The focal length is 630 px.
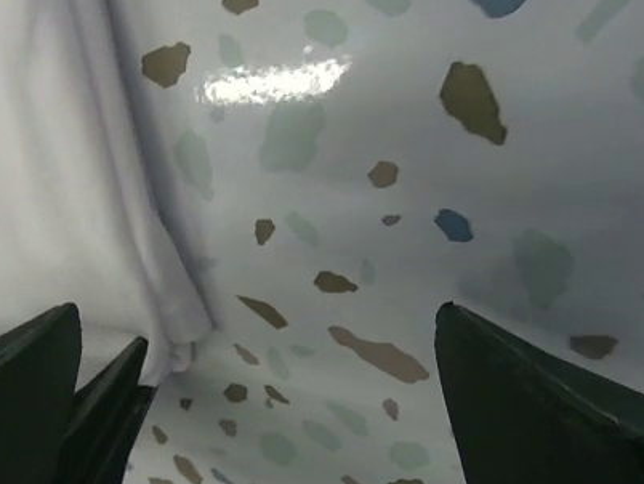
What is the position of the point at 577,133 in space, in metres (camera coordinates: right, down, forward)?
(0.051, -0.022, 0.130)

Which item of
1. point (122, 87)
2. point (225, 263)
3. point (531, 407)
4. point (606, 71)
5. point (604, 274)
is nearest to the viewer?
point (531, 407)

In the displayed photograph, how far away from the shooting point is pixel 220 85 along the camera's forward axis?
163 millimetres

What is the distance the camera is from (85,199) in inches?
7.18

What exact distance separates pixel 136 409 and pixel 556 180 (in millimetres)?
153

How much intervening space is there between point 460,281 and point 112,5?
0.12 meters

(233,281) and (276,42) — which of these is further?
(233,281)

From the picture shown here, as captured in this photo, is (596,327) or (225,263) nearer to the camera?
(596,327)

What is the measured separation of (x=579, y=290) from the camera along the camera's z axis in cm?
14.8

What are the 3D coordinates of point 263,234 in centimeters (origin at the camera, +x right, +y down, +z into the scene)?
(-1.7, -0.2, 18.3)

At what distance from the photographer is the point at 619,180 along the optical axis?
0.13 meters

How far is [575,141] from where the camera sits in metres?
0.13

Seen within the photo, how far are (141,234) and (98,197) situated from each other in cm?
1.7

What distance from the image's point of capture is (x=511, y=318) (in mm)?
160

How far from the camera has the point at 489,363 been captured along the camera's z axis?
0.12 m

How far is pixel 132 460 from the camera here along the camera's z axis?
304mm

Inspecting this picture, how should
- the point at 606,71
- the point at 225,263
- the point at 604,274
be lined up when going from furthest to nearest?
the point at 225,263 > the point at 604,274 > the point at 606,71

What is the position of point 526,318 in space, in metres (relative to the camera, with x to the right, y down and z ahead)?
(0.049, 0.018, 0.158)

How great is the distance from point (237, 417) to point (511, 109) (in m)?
0.16

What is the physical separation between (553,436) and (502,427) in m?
0.02

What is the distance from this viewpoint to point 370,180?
6.20 inches

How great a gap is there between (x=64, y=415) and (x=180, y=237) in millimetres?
80
